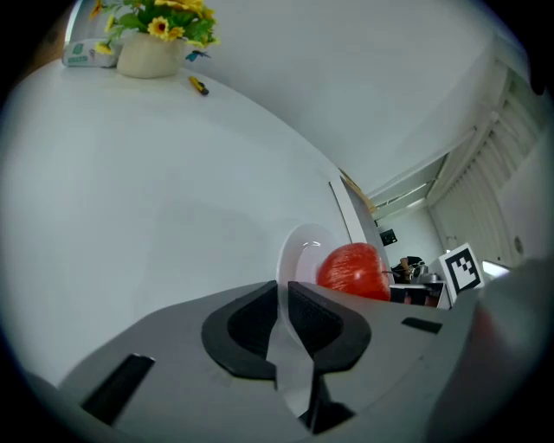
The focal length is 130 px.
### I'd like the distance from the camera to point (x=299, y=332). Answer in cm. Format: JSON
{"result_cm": 8.5}

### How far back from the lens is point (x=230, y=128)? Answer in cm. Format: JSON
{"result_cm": 16.8}

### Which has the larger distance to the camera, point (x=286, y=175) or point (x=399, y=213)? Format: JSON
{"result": "point (x=399, y=213)"}

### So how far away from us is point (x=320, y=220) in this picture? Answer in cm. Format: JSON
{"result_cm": 21.7}

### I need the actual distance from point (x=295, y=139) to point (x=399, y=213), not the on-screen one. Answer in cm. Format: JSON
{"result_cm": 515.8}

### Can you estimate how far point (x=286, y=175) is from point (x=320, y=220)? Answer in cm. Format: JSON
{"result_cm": 9.5}

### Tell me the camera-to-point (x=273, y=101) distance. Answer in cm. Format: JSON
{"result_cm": 38.8}

